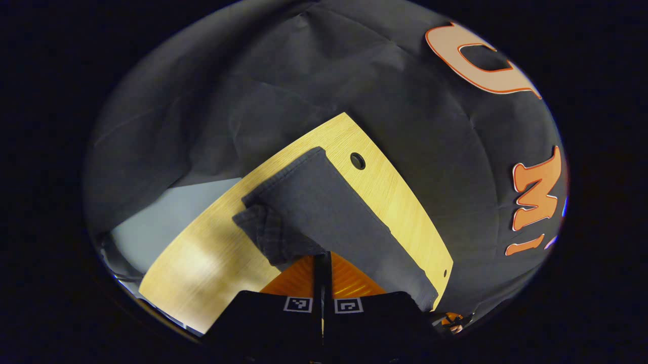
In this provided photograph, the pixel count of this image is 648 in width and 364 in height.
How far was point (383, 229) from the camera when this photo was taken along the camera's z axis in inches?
14.41

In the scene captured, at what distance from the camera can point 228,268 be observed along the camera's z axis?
0.171 metres

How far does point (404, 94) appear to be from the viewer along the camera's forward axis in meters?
0.332

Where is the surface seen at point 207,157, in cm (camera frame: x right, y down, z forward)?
(-54.5, -14.7, 60.4)

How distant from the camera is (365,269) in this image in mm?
288

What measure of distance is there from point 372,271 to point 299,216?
214 millimetres

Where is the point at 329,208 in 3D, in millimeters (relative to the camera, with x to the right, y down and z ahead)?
(11, 51, 306)

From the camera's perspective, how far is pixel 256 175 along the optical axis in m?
0.252

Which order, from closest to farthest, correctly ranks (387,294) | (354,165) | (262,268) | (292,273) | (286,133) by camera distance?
(387,294) → (292,273) → (262,268) → (354,165) → (286,133)

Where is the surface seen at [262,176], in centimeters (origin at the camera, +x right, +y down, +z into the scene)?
(-10.2, -1.6, 25.7)

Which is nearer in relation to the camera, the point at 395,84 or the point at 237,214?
the point at 237,214

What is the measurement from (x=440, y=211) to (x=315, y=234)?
0.551 meters

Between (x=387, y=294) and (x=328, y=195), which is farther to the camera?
(x=328, y=195)

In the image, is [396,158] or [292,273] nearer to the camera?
[292,273]

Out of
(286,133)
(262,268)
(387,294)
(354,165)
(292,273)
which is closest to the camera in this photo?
(387,294)

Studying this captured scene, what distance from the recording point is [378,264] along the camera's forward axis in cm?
31.1

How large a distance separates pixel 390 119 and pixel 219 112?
0.584 metres

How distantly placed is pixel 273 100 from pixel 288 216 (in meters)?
0.456

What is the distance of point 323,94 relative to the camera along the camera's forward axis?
453 millimetres

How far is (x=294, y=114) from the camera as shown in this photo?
0.524 meters

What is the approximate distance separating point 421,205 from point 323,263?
60.6 cm

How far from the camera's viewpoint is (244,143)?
1.957 feet

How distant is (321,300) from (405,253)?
1.388 feet
